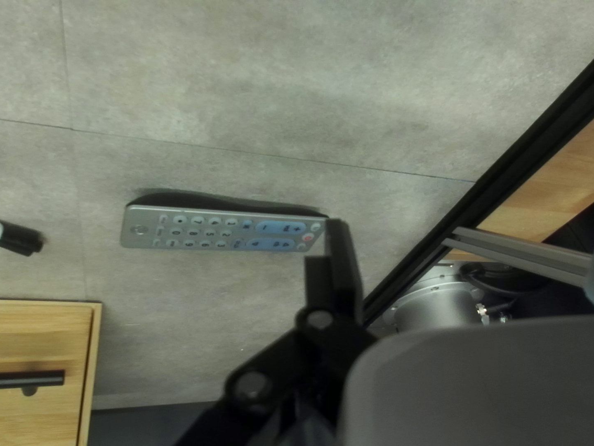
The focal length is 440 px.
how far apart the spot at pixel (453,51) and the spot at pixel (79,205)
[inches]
Estimated: 10.5 in.
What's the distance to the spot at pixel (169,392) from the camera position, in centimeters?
I'd estimate 71.6 cm.
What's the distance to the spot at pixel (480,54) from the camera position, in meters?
I'd estimate 0.261 m.
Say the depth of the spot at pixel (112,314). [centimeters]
The depth is 46.3 cm.
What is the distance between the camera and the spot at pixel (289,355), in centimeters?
10.6 cm.
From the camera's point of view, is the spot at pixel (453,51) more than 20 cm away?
Yes.
